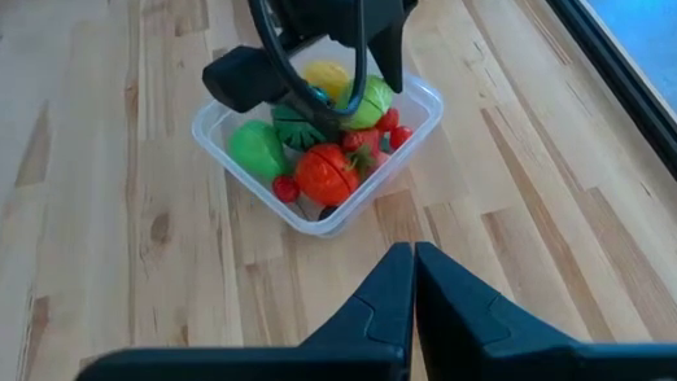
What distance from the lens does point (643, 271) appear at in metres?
0.33

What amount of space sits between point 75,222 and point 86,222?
10 mm

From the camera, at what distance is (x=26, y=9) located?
58.0 cm

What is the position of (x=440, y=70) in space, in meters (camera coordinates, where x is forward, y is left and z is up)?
(0.455, -0.111, 0.130)

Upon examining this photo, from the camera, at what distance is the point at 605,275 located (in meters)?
0.34

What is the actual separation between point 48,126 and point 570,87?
1.830 ft

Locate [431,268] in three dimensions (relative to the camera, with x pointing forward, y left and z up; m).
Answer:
(0.088, -0.020, -0.016)

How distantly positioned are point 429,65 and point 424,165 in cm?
12.8

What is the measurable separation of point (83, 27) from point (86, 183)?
0.23m

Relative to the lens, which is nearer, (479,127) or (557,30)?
(479,127)

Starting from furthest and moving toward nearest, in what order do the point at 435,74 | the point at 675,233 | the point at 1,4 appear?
the point at 1,4 > the point at 435,74 > the point at 675,233

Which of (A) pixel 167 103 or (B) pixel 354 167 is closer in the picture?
(B) pixel 354 167

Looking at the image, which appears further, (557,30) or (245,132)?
(557,30)

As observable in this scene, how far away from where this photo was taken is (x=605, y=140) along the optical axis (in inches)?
15.41

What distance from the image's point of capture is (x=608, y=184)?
0.37 meters

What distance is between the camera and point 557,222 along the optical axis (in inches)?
14.24

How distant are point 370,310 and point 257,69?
0.760ft

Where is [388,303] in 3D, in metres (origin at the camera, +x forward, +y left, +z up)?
(0.072, -0.009, -0.019)

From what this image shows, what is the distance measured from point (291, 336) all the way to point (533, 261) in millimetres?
212

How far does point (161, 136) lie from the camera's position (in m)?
0.46

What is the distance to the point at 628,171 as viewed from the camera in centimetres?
37.4

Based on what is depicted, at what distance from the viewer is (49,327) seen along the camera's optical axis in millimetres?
377

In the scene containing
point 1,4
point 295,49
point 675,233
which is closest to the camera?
point 295,49
